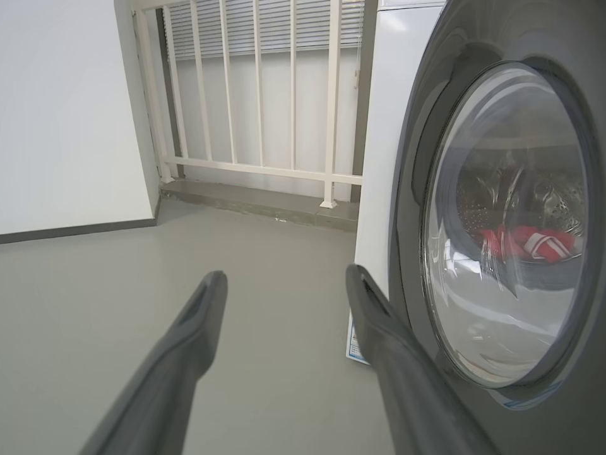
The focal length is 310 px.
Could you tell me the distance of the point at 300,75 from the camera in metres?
1.15

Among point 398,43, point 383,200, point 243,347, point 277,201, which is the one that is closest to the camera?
point 398,43

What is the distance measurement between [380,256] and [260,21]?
100.5 centimetres

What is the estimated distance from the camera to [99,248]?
115.0 centimetres

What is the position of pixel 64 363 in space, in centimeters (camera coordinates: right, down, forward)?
(-53.3, 30.4, 66.6)

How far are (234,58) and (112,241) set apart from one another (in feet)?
2.92

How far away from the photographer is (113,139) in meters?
1.22

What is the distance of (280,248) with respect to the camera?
46.70 inches

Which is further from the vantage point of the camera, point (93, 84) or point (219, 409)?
point (93, 84)

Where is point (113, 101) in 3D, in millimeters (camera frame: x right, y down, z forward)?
(-745, -497, 1170)

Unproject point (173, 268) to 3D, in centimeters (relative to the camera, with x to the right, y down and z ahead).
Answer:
(-43.6, 13.8, 103.6)

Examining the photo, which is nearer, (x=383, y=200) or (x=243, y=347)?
(x=383, y=200)

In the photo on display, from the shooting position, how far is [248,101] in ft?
4.26

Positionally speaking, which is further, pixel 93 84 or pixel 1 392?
pixel 93 84

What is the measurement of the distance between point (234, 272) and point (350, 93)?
747mm

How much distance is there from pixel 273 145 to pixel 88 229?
2.890 feet

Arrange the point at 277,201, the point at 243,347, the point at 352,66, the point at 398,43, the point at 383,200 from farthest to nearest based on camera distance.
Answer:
the point at 277,201
the point at 352,66
the point at 243,347
the point at 383,200
the point at 398,43

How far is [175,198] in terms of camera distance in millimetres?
1632

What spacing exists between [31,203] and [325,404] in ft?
4.53

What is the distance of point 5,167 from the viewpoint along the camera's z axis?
113.0cm

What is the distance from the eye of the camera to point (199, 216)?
145.9 cm

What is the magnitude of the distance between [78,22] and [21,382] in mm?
1169

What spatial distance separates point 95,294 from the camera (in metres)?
0.90
